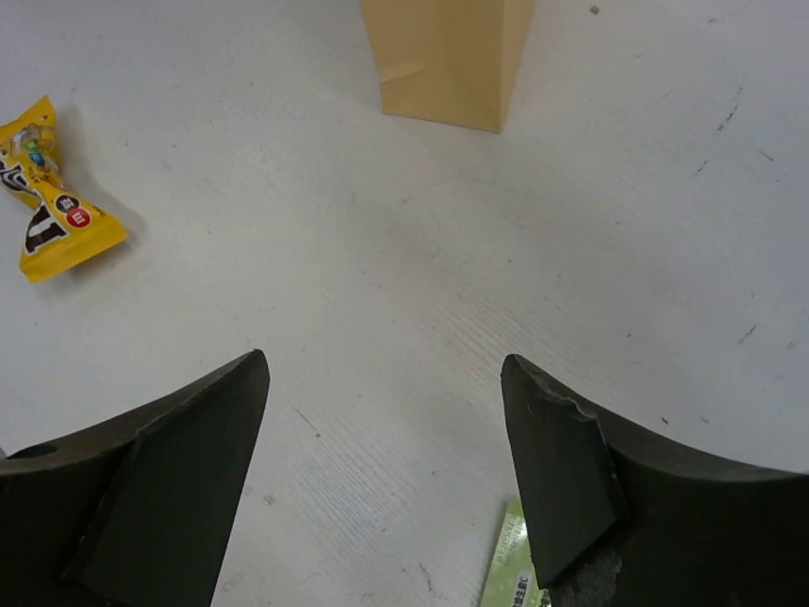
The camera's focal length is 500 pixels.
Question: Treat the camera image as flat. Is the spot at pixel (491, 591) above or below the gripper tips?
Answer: below

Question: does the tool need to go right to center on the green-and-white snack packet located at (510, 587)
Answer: yes

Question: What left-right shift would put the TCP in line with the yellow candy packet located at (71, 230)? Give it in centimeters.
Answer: left by 20.2

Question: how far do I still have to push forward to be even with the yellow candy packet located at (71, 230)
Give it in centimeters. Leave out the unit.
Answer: 14.8

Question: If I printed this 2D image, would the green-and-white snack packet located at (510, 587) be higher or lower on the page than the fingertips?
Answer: lower

